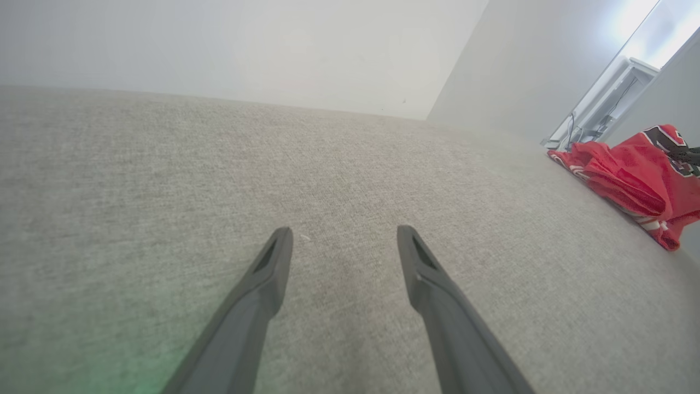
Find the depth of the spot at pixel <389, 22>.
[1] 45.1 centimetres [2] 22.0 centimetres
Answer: [1] 45.1 centimetres
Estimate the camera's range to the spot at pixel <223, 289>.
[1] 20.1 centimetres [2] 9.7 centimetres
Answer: [2] 9.7 centimetres
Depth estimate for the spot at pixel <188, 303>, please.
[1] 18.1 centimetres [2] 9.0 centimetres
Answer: [2] 9.0 centimetres
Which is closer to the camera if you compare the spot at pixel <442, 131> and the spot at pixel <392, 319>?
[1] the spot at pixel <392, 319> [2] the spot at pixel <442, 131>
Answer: [1] the spot at pixel <392, 319>
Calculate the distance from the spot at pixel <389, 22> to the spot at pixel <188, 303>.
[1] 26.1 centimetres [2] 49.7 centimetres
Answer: [2] 49.7 centimetres
